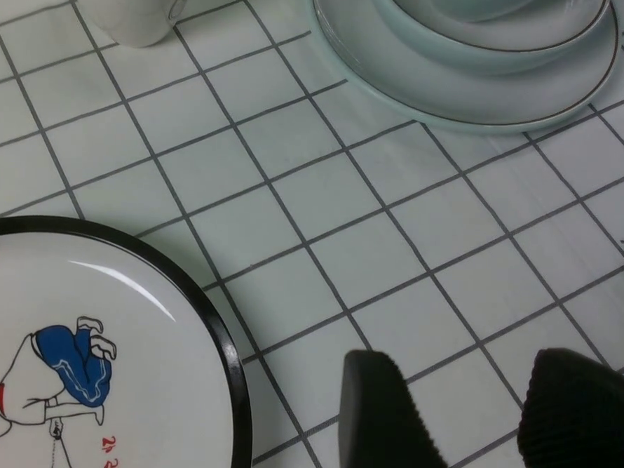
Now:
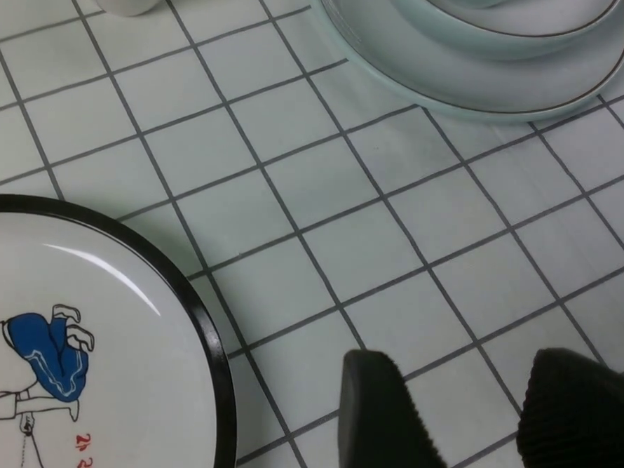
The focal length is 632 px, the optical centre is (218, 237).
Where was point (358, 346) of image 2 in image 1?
[364, 347]
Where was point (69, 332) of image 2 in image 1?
[93, 342]
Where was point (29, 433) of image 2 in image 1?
[58, 437]
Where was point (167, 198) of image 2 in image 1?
[181, 215]
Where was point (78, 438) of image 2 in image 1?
[104, 441]
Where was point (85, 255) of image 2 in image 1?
[105, 270]
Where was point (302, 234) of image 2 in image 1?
[309, 245]
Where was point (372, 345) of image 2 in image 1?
[377, 347]
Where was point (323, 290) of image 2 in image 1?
[331, 297]
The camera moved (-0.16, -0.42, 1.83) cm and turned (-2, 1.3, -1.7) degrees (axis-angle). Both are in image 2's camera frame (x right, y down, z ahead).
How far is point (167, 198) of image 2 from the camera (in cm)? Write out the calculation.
Same point in image 1: (181, 215)
Lens distortion: small
Without the rotation = (181, 215) rotated by (2, -1.3, 1.7) degrees = (168, 192)
Shift in y = 192 - 198 = -6 px, too small to triangulate
Estimated depth ≈ 30.8 cm
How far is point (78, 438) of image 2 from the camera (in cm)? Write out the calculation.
Same point in image 1: (104, 441)
Lens distortion: small
Without the rotation = (104, 441) rotated by (2, -1.3, 1.7) degrees = (85, 414)
Shift in y = 414 - 438 = -24 px
Pixels from centre = 414 - 237 = 177 px
Depth = (focal length · move down - pixels from centre · move ahead) / shift = (632 · (-0.42) - 177 · 1.83) / (-24) = (-265.44 - 323.91) / (-24) = -589.35 / (-24) = 24.6 cm
